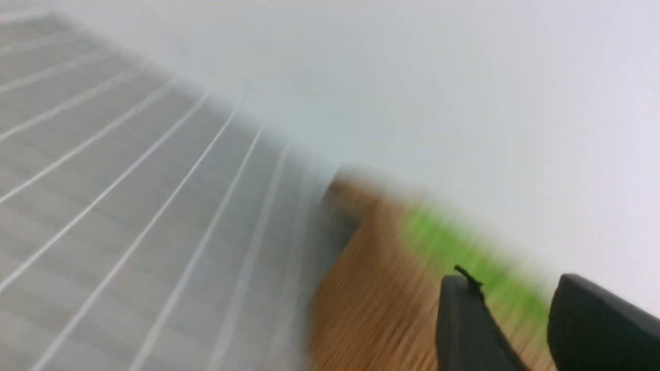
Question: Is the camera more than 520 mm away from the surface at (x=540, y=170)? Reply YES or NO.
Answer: YES.

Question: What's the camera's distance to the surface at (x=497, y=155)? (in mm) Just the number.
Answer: 750

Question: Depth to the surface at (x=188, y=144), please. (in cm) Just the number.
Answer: 62.8

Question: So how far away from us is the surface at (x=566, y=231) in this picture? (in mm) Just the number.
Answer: 809

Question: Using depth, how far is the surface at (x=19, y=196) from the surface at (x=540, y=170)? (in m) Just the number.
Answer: 0.700

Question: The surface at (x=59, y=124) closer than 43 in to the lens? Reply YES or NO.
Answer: YES.

